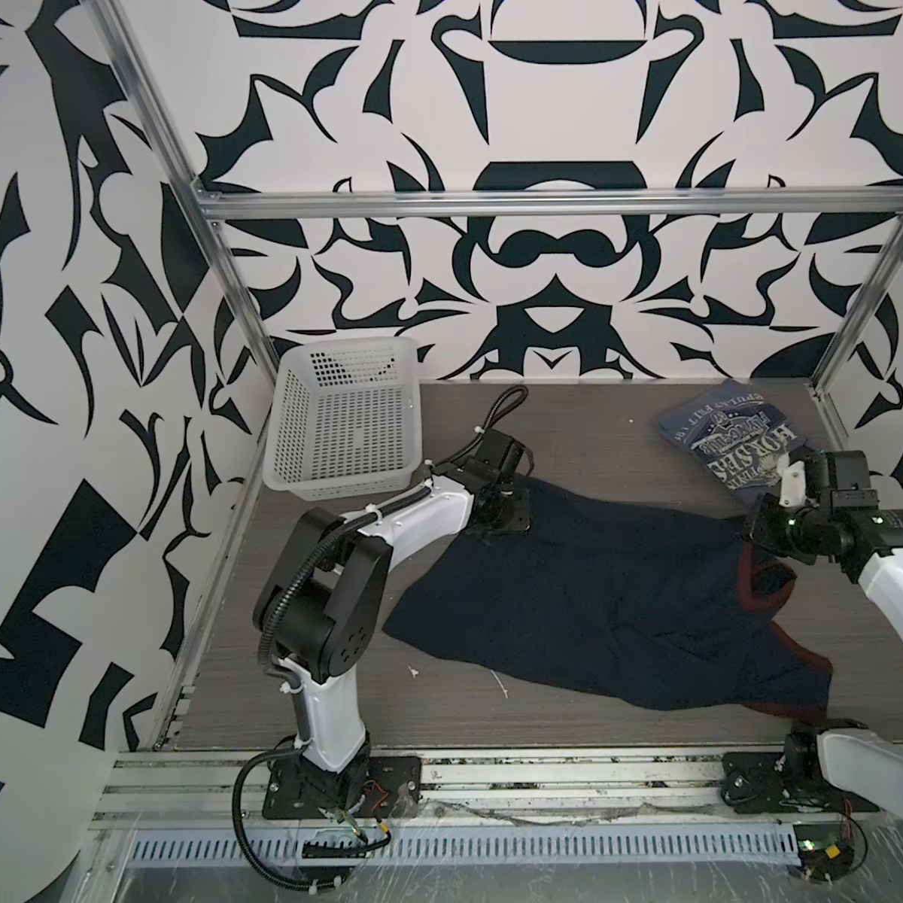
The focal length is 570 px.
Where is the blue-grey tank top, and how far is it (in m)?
(735, 430), 1.102 m
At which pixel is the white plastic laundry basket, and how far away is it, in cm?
(345, 413), 117.0 cm
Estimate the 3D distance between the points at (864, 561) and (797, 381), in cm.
80.6
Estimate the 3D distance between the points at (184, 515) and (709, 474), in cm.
91.3
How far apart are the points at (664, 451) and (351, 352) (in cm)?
66.4
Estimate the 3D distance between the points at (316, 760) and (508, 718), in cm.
27.9
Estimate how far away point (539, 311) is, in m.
1.14
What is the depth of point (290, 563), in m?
0.51
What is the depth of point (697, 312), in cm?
115.7
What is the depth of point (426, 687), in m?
0.85
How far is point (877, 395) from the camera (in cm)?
109.3
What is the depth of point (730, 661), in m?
0.82
